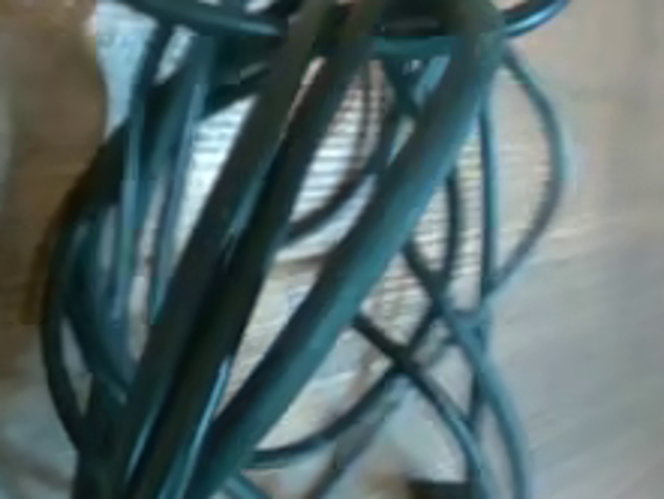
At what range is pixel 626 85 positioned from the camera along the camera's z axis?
0.37 metres

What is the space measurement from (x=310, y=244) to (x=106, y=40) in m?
0.07

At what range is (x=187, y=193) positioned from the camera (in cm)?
17.3

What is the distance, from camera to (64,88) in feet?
0.49

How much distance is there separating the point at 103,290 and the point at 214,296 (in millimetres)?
68

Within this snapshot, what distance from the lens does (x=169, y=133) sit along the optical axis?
0.518 feet

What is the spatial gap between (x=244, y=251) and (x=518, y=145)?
221 millimetres

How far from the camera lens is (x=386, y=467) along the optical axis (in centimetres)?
26.9

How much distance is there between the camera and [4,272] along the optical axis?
14.5 cm

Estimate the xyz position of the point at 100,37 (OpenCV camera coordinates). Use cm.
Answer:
(-3.7, -3.4, 15.4)

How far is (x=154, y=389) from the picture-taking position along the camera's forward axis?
0.09 meters

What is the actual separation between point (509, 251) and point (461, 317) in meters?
0.03

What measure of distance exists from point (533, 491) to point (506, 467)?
3.5 centimetres

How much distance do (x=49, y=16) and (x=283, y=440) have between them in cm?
11.5

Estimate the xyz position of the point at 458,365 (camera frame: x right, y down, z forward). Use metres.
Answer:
(0.034, 0.033, 0.294)

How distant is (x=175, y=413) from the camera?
0.281 ft

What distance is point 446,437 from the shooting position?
0.30 meters

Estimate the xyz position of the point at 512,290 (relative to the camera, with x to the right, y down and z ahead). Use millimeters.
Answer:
(52, 13, 318)
